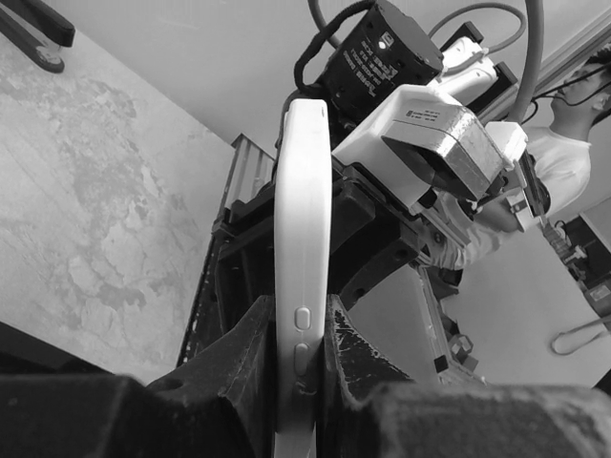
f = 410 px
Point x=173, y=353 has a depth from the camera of 42.0 centimetres.
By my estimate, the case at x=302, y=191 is 8.1 centimetres from the camera.
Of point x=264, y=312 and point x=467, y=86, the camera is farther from point x=467, y=86.
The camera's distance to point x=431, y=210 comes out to 141.6 centimetres.
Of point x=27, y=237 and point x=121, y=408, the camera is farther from point x=27, y=237.
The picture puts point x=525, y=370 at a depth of 253.5 centimetres.
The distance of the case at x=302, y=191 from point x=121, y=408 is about 5.4 centimetres.
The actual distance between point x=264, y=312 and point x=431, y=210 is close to 138.0 centimetres.
